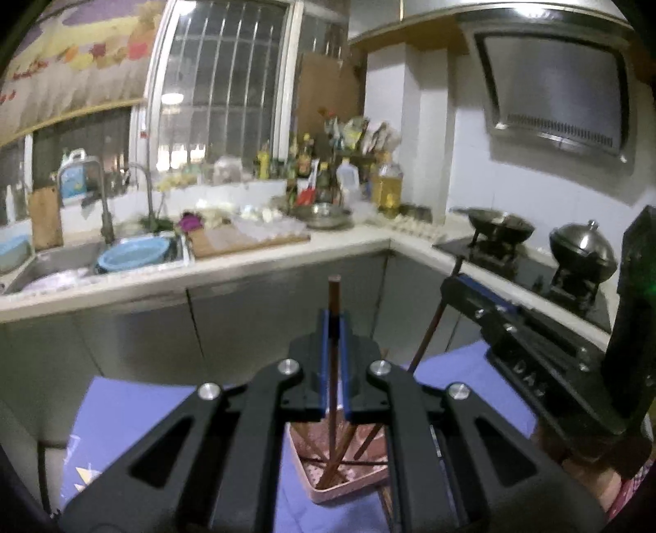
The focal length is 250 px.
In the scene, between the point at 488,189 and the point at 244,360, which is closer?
the point at 244,360

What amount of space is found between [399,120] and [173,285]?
4.009ft

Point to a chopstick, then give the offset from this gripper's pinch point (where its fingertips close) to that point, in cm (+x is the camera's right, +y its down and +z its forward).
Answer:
(334, 294), offset (0.2, -1.7, -0.4)

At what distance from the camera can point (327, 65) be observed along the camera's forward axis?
1.138 m

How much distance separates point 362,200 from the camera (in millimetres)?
1117

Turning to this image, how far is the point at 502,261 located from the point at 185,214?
3.939 ft

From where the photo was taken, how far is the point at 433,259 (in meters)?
0.817

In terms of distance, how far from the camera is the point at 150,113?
0.773 metres

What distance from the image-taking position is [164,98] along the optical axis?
2.747ft

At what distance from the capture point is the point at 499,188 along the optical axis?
1000 millimetres

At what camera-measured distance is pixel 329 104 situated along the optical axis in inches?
48.21

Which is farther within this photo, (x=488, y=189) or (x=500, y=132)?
(x=488, y=189)

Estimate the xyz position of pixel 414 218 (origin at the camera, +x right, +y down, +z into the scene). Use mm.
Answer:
(388, -194, 1141)

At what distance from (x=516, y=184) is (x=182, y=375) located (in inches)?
60.80

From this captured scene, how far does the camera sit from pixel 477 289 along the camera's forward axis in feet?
0.455

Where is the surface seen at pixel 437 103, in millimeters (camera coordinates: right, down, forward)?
(552, -816, 1060)

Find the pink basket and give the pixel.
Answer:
(349, 484)

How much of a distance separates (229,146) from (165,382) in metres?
1.139

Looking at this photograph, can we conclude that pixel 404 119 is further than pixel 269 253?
Yes
